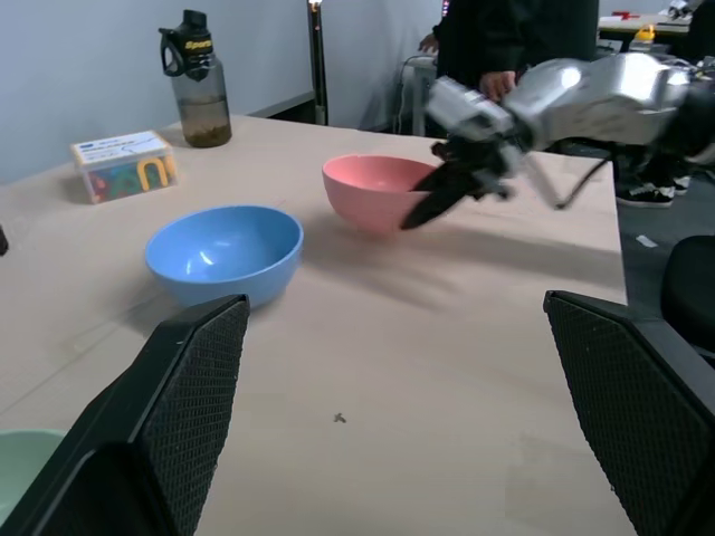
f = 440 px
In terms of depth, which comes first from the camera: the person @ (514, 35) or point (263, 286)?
point (263, 286)
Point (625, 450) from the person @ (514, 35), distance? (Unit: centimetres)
103.4
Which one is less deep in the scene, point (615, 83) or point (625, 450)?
point (625, 450)
